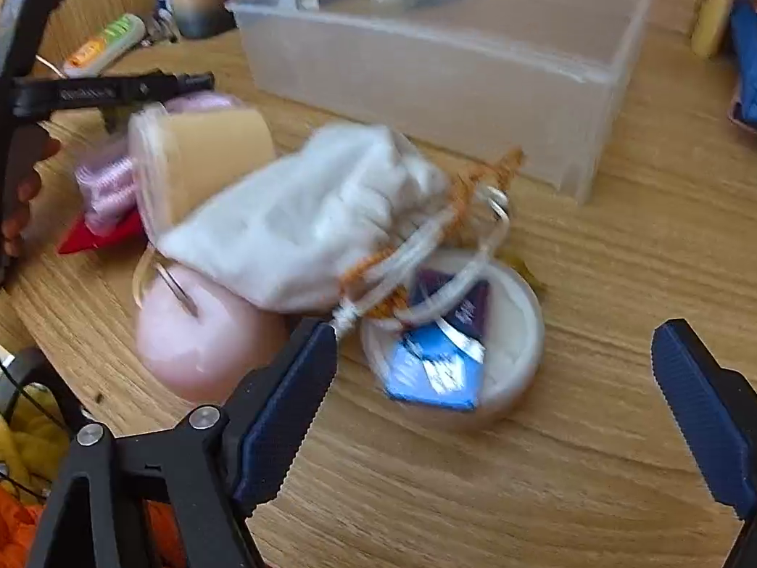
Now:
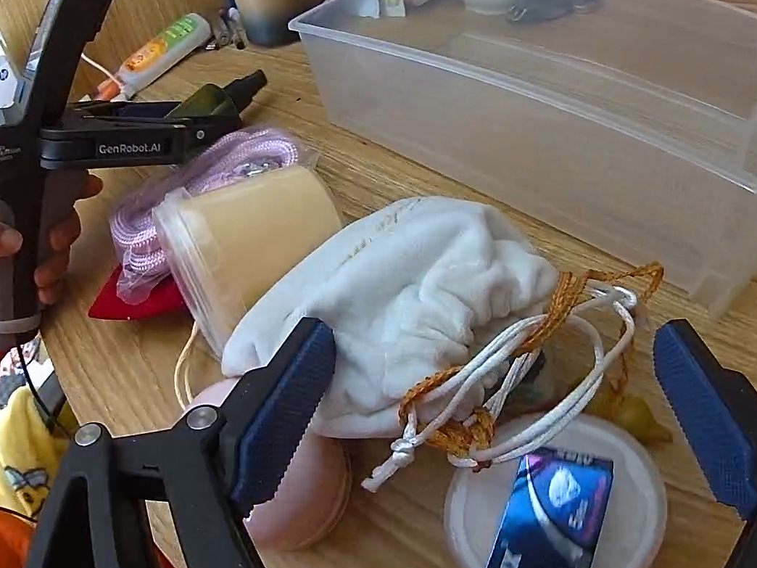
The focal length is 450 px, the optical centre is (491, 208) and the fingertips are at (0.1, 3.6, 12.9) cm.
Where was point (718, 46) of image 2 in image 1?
[580, 7]
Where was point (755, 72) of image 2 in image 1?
[610, 26]
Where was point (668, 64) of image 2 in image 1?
[542, 28]
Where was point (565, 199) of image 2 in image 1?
[448, 120]
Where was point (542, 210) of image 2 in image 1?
[432, 134]
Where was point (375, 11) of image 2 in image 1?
[292, 4]
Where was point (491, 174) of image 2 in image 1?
[392, 114]
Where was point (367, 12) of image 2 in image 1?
[286, 4]
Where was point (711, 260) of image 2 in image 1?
[569, 155]
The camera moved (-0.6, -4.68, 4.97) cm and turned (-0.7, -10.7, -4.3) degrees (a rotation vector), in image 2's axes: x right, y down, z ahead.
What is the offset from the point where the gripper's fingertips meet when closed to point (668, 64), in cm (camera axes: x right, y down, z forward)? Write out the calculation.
Match in image 1: (542, 28)
Lens distortion: large, but it mostly cancels out here
Without the rotation = (542, 28) rotated by (0.7, 10.7, 4.3) degrees = (645, 21)
Parallax in y = 21 - 64 = -43 px
Pixels from centre = 21 - 208 = -187 px
Depth = (focal length · move down - pixels from centre · move ahead) / parallax = (450 · (-4.68) - (-187) · 4.97) / (-43) = (-2106 - (-929.39)) / (-43) = -1176.61 / (-43) = 27.4 cm
Right of the camera ≈ 11.9 cm
Down from the camera ≈ -9.7 cm
Offset = (right, down, depth) - fingertips = (11.9, -9.7, 27.4) - (0.1, 3.6, 12.9) = (11.8, -13.3, 14.5) cm
Would closing now pinch that exact spot? no
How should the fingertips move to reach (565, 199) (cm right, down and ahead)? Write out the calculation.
Match in image 1: (448, 120)
Lens distortion: small
Without the rotation = (448, 120) rotated by (0.7, 10.7, 4.3) degrees = (539, 114)
Parallax in y = 114 - 199 = -85 px
Pixels from centre = 114 - 208 = -94 px
Depth = (focal length · move down - pixels from centre · move ahead) / parallax = (450 · (-4.68) - (-94) · 4.97) / (-85) = (-2106 - (-467.18)) / (-85) = -1638.82 / (-85) = 19.3 cm
Right of the camera = (x - centre x) · depth / focal length = (565 - 491) · 19.3 / 450 = 3.2 cm
Down from the camera = (y - centre y) · depth / focal length = (199 - 208) · 19.3 / 450 = -0.4 cm
Offset = (right, down, depth) - fingertips = (3.2, -0.4, 19.3) - (0.1, 3.6, 12.9) = (3.1, -4.0, 6.4) cm
Would closing now pinch that exact spot? no
